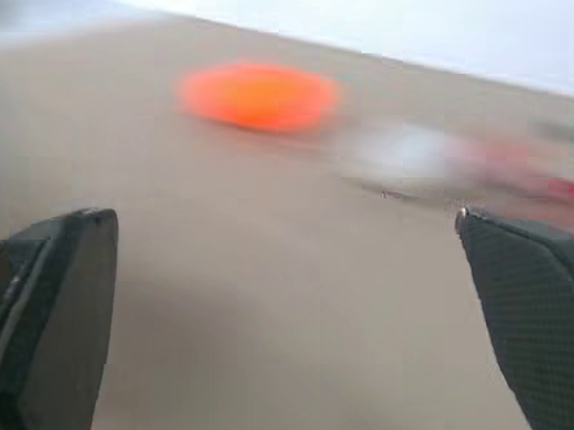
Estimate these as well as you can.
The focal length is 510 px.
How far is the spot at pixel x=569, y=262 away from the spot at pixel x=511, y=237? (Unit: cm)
Approximately 1.3 centimetres.
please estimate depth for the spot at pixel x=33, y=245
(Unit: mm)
Depth: 70 millimetres.
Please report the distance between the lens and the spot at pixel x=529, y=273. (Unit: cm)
8.2 centimetres, roughly.
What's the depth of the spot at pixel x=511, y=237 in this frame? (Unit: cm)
Depth: 8.8 centimetres.
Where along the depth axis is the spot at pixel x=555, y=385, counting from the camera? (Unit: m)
About 0.077 metres from the camera.
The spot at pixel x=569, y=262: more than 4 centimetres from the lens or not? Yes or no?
Yes.
